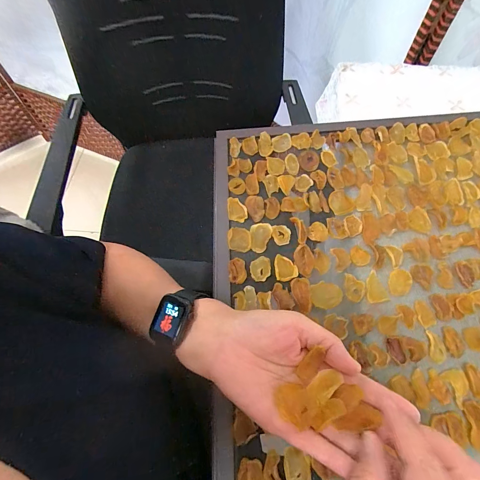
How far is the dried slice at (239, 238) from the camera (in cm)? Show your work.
Opposite edges: (239, 227), (239, 252)
True size ≈ 3.0 cm
Size in the image = 252 − 227 = 25 px
Focal length ≈ 310 px
Distance = focal length × true size / size in the image = 310 × 3.0 / 25 = 37.2 cm
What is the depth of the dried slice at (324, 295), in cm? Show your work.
Opposite edges: (310, 295), (343, 295)
True size ≈ 3.6 cm
Size in the image = 343 − 310 = 33 px
Distance = focal length × true size / size in the image = 310 × 3.6 / 33 = 33.8 cm
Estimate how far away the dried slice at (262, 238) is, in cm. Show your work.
Opposite edges: (261, 223), (261, 253)
True size ≈ 3.7 cm
Size in the image = 253 − 223 = 30 px
Distance = focal length × true size / size in the image = 310 × 3.7 / 30 = 38.2 cm
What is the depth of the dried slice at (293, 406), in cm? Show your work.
Opposite edges: (297, 382), (297, 429)
True size ≈ 3.5 cm
Size in the image = 429 − 382 = 47 px
Distance = focal length × true size / size in the image = 310 × 3.5 / 47 = 23.1 cm
